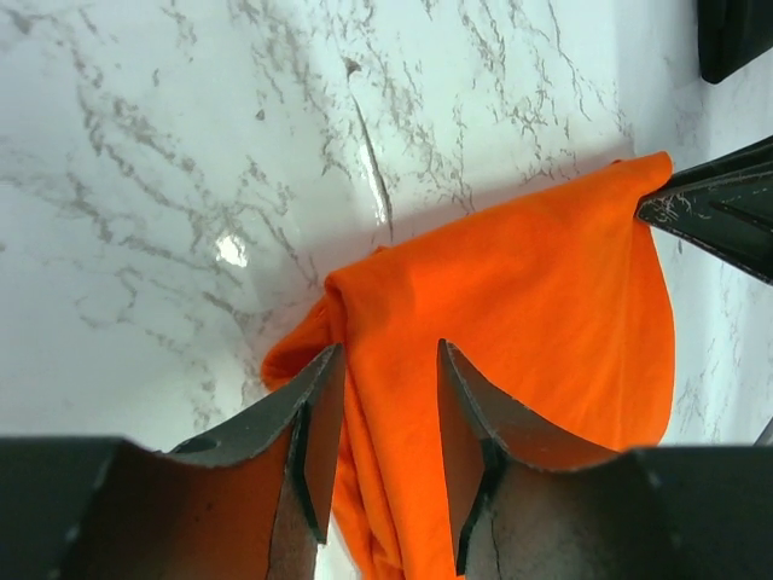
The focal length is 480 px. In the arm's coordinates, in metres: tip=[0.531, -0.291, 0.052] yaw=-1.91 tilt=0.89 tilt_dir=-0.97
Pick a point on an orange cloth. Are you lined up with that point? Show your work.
Orange cloth: at (544, 284)
Spot straight below the gripper: (371, 344)
Gap right in the picture ≈ 0.090 m
Gap up in the picture ≈ 0.010 m
Picture right, in the arm's axes = (cos(yaw), sin(yaw)) = (cos(-1.91), sin(-1.91)) = (-0.333, -0.943)
Picture up, in the arm's axes = (-sin(yaw), cos(yaw)) = (0.943, -0.333)
Move = gap right × picture right + gap up × picture up = 0.090 × (-0.333, -0.943) + 0.010 × (0.943, -0.333) = (-0.021, -0.088) m
Goal = tip + move = (0.531, -0.291) + (-0.021, -0.088) = (0.510, -0.379) m
Distance to move = √((-0.021)² + (-0.088)²) = 0.090 m
Lined up (within 0.02 m)? 0.090 ≥ 0.02, so no
